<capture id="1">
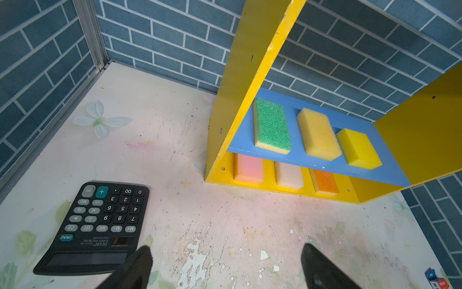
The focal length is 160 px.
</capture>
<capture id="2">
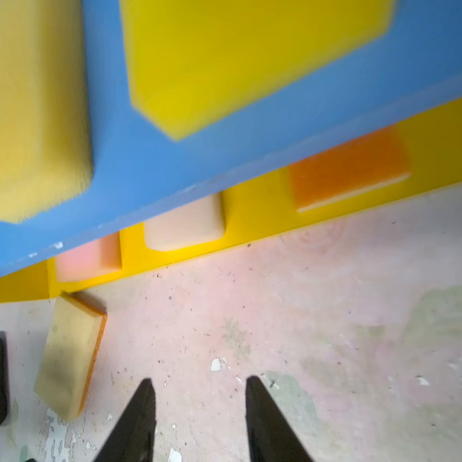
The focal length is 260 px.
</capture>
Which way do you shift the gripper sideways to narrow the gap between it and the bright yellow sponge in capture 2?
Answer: Left.
